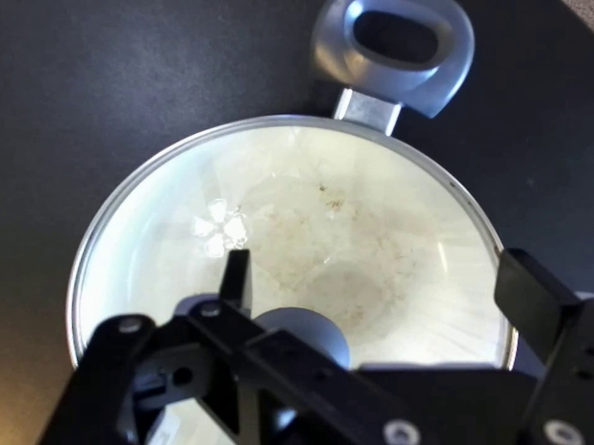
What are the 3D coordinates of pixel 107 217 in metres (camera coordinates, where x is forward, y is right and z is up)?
(0.263, -0.111, 0.003)

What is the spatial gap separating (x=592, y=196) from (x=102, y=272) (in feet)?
1.122

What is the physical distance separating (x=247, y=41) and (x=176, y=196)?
0.115m

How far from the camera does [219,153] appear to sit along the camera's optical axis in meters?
0.295

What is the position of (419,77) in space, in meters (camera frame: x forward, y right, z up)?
(0.244, 0.065, 0.078)

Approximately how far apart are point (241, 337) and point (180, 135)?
245mm

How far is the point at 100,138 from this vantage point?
0.320 m

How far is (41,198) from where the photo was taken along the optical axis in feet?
1.089

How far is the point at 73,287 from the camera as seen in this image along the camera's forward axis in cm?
27.0

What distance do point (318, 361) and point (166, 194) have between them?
233 millimetres

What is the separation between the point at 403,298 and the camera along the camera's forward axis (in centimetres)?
34.8

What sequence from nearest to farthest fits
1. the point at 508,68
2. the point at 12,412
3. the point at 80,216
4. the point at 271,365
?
the point at 271,365 < the point at 508,68 < the point at 80,216 < the point at 12,412

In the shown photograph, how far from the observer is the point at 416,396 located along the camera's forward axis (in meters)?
0.088

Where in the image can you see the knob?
(310, 331)

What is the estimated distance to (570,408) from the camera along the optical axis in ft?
0.245

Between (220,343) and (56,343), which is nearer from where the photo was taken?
(220,343)

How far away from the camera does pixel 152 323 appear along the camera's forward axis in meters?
0.110

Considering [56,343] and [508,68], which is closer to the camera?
[508,68]
